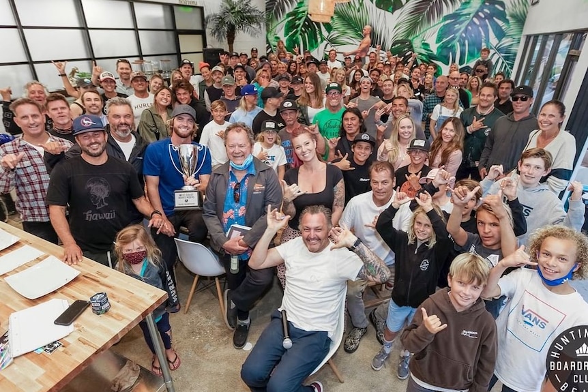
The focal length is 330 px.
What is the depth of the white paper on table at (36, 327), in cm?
152.9
